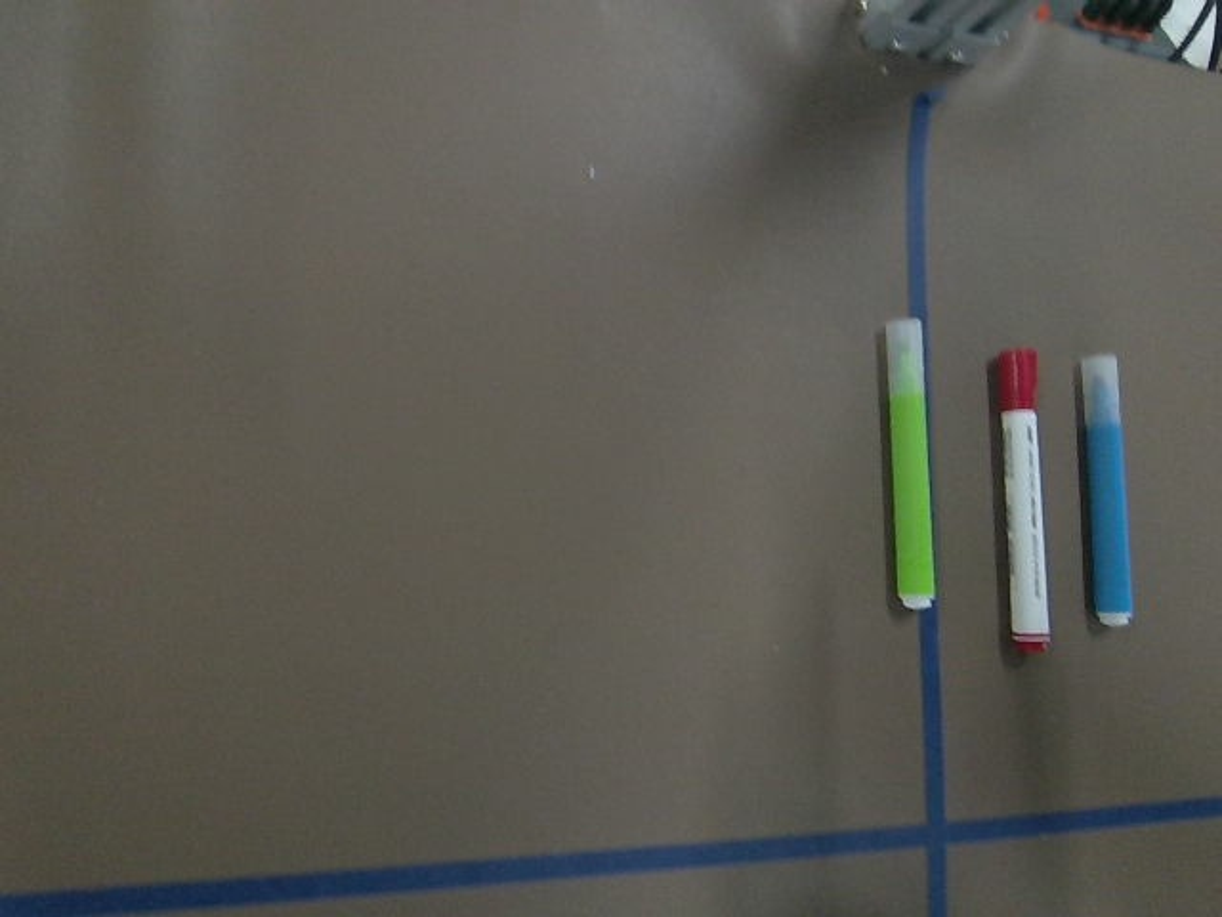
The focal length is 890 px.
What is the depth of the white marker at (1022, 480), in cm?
41.7
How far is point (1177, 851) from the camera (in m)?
0.427
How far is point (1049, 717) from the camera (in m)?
0.416
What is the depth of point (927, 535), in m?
0.397
